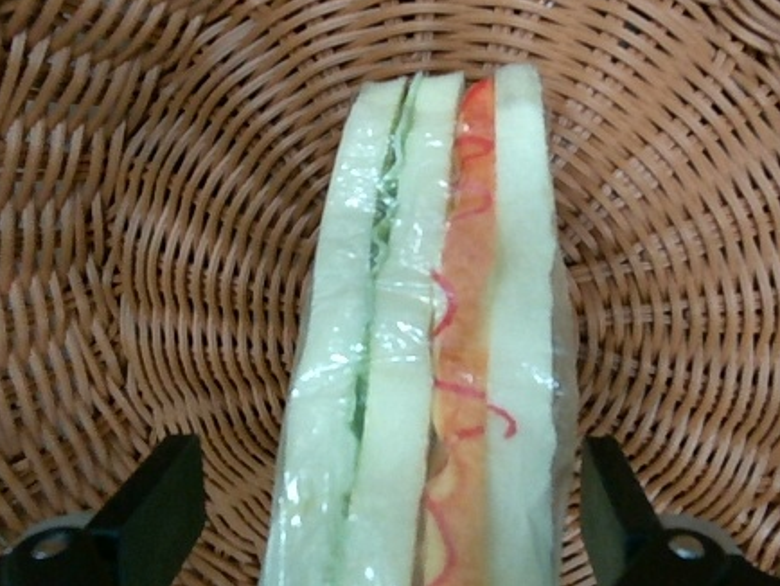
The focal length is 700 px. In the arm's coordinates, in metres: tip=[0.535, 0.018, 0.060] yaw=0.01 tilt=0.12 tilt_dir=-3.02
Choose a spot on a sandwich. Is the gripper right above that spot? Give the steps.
Sandwich: pixel (428, 381)
Going straight down, the gripper lands at: (397, 451)
Offset right in the picture ≈ 0.011 m
Offset up in the picture ≈ 0.029 m
Picture right, in the arm's axes = (cos(yaw), sin(yaw)) = (cos(0.01), sin(0.01)) = (1.000, 0.010)
Picture up, in the arm's axes = (-sin(yaw), cos(yaw)) = (-0.010, 1.000)
Move = offset right · picture right + offset up · picture up = 0.011 · (1.000, 0.010) + 0.029 · (-0.010, 1.000) = (0.011, 0.029) m
New position = tip + move = (0.535, 0.018) + (0.011, 0.029) = (0.546, 0.047) m
Distance to move = √(0.011² + 0.029²) = 0.031 m
Lined up (within 0.02 m)? 0.031 ≥ 0.02, so no
